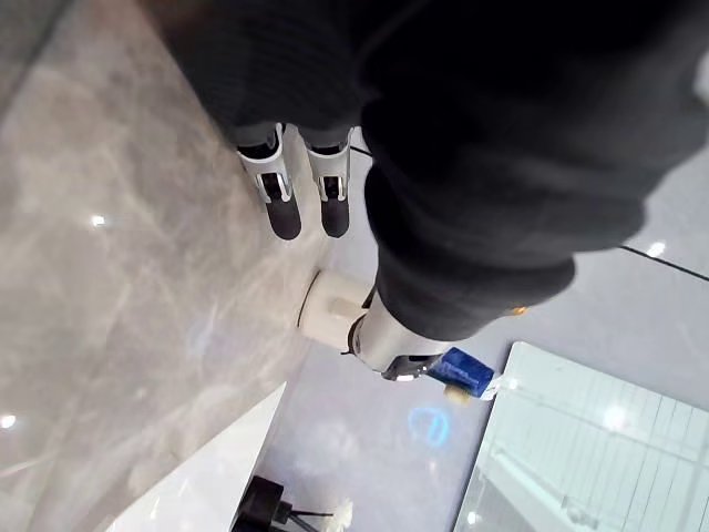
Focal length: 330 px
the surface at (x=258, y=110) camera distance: 8.6 centimeters.
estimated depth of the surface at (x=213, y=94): 8.0 centimeters.
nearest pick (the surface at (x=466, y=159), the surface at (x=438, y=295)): The surface at (x=466, y=159).
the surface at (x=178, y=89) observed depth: 7.5 centimeters.
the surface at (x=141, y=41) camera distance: 6.0 centimeters.
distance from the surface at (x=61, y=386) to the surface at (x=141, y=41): 7.7 centimeters.
